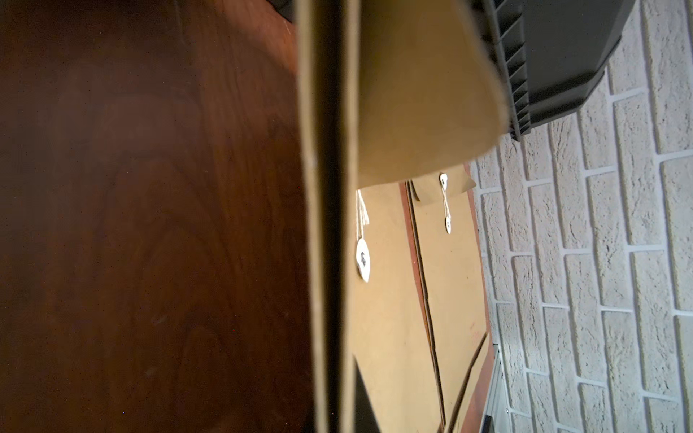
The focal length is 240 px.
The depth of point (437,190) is 0.317 meters.
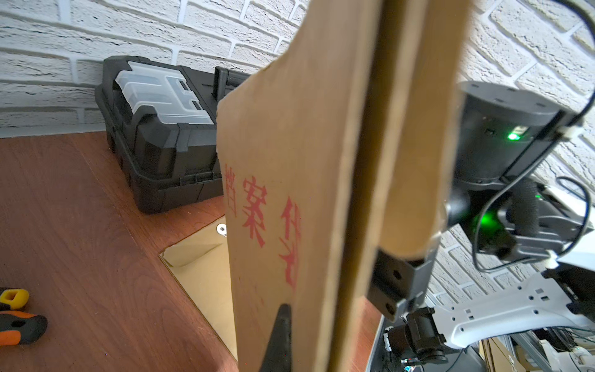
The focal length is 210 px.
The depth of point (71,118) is 0.417 meters.
